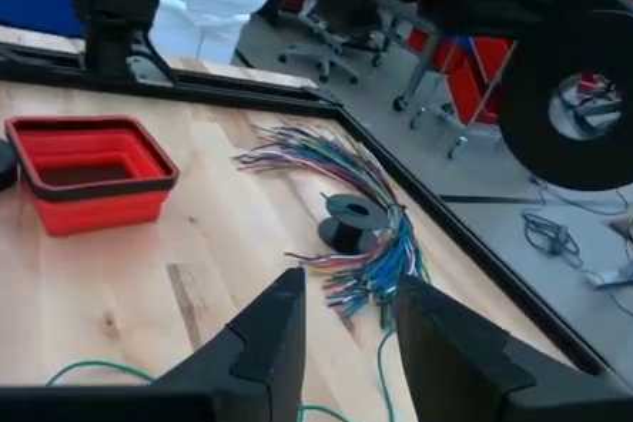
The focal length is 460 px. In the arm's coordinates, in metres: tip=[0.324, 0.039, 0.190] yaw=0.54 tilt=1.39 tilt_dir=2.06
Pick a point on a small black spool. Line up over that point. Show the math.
Small black spool: pixel (357, 218)
Where the gripper would land: below the image
Error right in the image ≈ 0.082 m
Error up in the image ≈ 0.314 m
Image right, in the arm's axes = (cos(yaw), sin(yaw)) = (cos(0.54), sin(0.54)) = (0.858, 0.514)
Image up, in the arm's axes = (-sin(yaw), cos(yaw)) = (-0.514, 0.858)
Move = error right * image right + error up * image up = 0.082 * (0.858, 0.514) + 0.314 * (-0.514, 0.858) = (-0.091, 0.312) m
Target = tip + move = (0.324, 0.039) + (-0.091, 0.312) = (0.233, 0.351) m
Distance to move = sqrt((-0.091)^2 + 0.312^2) = 0.325 m
Lined up before the move (within 0.02 m)? 0.325 >= 0.02, so no
